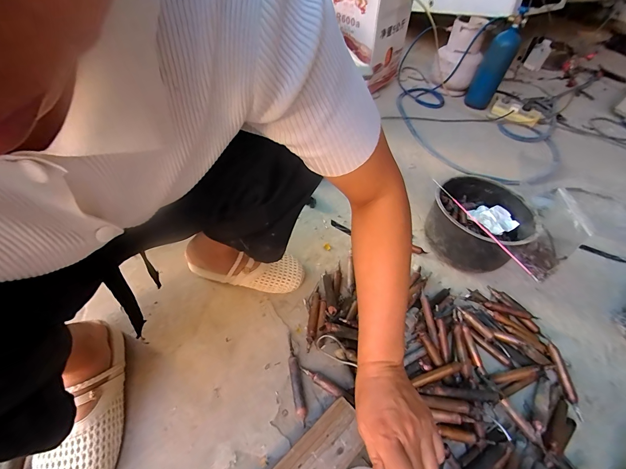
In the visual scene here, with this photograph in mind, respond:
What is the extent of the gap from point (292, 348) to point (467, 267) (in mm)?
440

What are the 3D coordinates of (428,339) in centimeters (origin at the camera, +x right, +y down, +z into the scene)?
(22.2, 20.2, 55.8)

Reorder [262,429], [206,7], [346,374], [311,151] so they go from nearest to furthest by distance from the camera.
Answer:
[206,7]
[311,151]
[262,429]
[346,374]

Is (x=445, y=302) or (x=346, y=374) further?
(x=445, y=302)

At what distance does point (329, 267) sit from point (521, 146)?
37.94 inches

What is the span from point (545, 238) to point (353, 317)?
1.795 feet

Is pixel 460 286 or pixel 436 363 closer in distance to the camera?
pixel 436 363

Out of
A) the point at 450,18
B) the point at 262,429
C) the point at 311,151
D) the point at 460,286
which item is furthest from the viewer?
the point at 450,18

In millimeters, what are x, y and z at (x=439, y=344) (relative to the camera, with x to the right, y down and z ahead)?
(250, 217, 572)

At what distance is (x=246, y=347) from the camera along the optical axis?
55.7cm

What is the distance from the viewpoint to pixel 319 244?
0.739 metres

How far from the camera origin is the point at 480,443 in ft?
1.552

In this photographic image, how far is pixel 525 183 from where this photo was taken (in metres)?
0.930

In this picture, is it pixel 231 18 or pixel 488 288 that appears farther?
pixel 488 288

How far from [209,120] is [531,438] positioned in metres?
0.656

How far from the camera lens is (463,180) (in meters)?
0.777

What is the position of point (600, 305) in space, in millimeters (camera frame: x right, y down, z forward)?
(677, 168, 671)

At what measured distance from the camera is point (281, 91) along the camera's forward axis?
214mm

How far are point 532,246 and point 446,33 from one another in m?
1.018

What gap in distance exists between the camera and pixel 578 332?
629mm

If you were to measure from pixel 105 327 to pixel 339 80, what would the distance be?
55.3 centimetres

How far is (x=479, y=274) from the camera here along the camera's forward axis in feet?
2.293

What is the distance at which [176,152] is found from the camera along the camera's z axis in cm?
22.7
